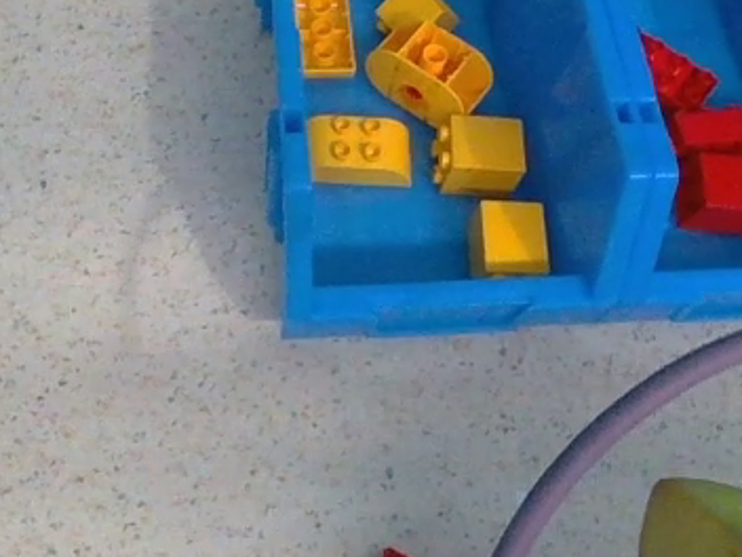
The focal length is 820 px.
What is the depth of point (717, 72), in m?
0.497
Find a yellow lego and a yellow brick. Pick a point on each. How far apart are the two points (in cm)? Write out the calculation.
Yellow lego: pixel (353, 148), depth: about 43.7 cm
Yellow brick: pixel (506, 233), depth: about 40.7 cm
Difference across the image: about 8.6 cm
Depth difference = 43.7 - 40.7 = 3.0 cm
Total distance = sqrt(difference across the image^2 + depth difference^2) = sqrt(8.6^2 + 3.0^2) = 9.1 cm
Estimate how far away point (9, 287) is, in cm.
41.6
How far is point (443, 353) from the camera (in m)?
0.416
